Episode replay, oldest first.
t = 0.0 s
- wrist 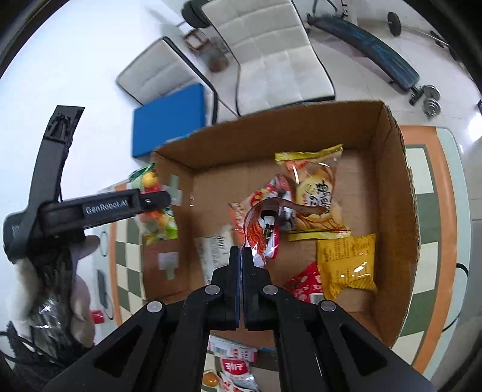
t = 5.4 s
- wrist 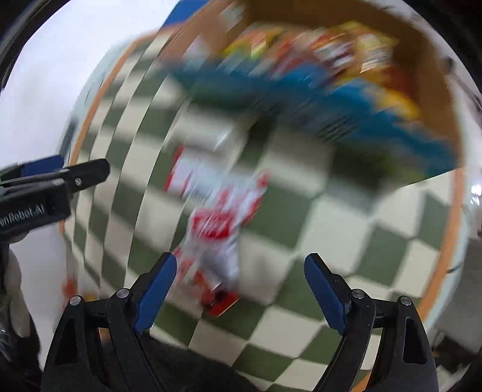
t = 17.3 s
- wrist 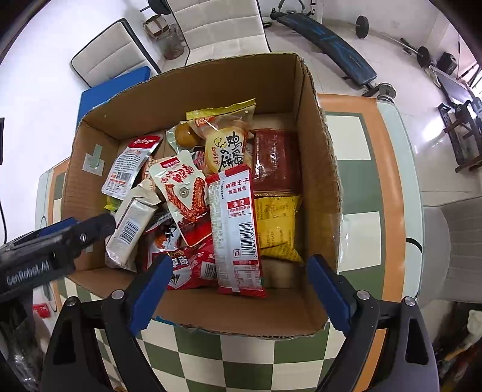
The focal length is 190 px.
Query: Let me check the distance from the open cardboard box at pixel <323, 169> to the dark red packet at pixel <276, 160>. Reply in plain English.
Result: The direct distance between the open cardboard box at pixel <323, 169> and the dark red packet at pixel <276, 160> works out to 4.0 inches.
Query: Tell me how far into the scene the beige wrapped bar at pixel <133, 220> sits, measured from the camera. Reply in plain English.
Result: The beige wrapped bar at pixel <133, 220> lies at roughly 8.3 inches from the camera.
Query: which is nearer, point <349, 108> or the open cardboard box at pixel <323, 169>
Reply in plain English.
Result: When point <349, 108> and the open cardboard box at pixel <323, 169> are compared by distance to the camera, the closer is the open cardboard box at pixel <323, 169>.
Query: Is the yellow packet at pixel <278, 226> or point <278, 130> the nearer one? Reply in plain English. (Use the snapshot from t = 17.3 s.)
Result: Between the yellow packet at pixel <278, 226> and point <278, 130>, the lens is nearest to the yellow packet at pixel <278, 226>.
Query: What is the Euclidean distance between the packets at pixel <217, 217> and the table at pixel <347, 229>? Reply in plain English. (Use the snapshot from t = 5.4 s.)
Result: Measured point to point, the packets at pixel <217, 217> and the table at pixel <347, 229> are 6.6 inches apart.
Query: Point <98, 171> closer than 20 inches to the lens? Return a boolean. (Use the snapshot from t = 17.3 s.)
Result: True
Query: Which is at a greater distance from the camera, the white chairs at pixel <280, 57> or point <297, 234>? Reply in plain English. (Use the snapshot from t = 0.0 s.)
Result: Looking at the white chairs at pixel <280, 57> and point <297, 234>, the one further back is the white chairs at pixel <280, 57>.
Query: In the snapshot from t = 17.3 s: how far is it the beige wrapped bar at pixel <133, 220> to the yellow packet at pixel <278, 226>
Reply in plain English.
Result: The distance of the beige wrapped bar at pixel <133, 220> from the yellow packet at pixel <278, 226> is about 7.1 inches.
